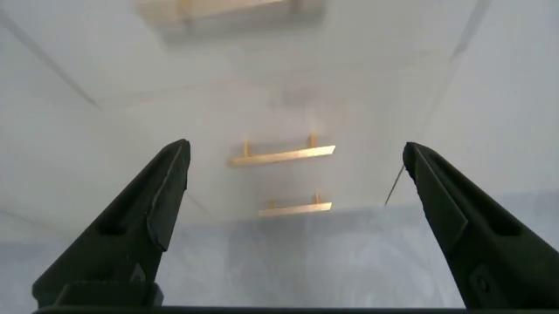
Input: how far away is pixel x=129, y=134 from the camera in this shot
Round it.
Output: about 16 inches
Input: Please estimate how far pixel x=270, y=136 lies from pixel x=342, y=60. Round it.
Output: about 6 inches
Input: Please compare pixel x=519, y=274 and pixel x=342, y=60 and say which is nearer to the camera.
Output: pixel x=519, y=274
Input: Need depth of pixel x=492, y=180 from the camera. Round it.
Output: about 25 inches
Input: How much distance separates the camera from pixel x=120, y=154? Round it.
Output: about 18 inches
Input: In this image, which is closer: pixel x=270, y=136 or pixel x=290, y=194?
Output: pixel x=270, y=136
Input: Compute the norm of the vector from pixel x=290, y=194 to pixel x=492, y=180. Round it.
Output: about 18 inches
